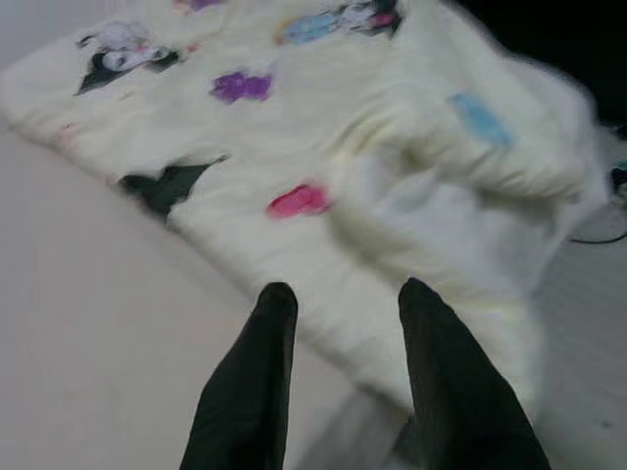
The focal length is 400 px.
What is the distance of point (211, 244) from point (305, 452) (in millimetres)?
228

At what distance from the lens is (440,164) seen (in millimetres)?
378

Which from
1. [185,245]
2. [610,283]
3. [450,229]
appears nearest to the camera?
[450,229]

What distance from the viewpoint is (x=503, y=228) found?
0.431m

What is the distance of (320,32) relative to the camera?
692 millimetres

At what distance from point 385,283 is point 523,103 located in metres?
0.294

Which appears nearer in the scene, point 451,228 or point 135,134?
point 451,228

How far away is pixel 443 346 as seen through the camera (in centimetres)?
7.7

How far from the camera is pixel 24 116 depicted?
0.701 m

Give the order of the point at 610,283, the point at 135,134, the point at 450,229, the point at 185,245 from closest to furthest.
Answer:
1. the point at 450,229
2. the point at 185,245
3. the point at 135,134
4. the point at 610,283

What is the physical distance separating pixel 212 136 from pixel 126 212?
0.518ft

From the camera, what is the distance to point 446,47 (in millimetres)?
525

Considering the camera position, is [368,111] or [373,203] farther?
[368,111]

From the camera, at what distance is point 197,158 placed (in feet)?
1.706

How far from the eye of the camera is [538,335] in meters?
0.301

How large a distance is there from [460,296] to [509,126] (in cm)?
24.3

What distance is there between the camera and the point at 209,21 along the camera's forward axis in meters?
0.791

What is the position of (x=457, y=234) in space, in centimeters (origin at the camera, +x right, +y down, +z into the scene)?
(11.7, -0.1, 33.7)

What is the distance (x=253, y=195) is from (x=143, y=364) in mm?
217

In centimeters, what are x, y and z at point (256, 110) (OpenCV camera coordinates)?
(-9.0, -18.2, 58.0)

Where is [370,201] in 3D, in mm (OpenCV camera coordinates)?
(42, -27, 316)

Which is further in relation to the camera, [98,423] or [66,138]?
[66,138]

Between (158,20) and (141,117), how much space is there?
346mm
